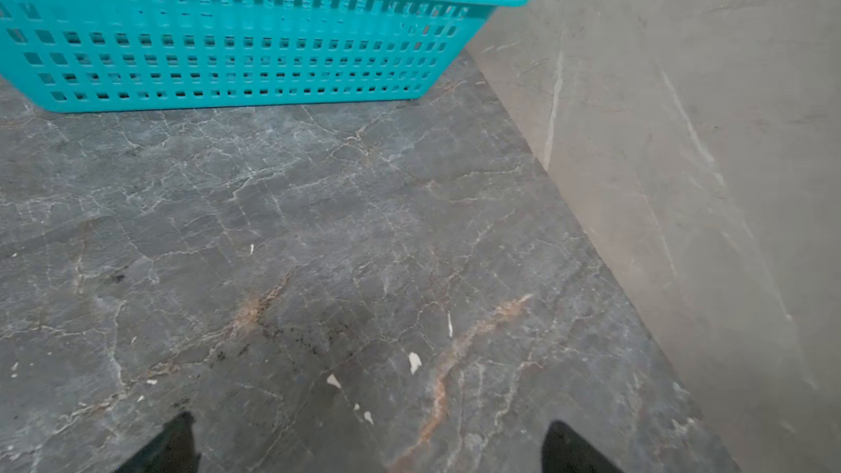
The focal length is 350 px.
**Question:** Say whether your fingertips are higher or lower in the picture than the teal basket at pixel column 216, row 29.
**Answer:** lower

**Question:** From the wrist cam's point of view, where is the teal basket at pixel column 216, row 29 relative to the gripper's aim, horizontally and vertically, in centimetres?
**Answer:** left by 8.3 centimetres and up by 9.5 centimetres

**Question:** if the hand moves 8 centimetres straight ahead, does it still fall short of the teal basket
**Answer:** yes

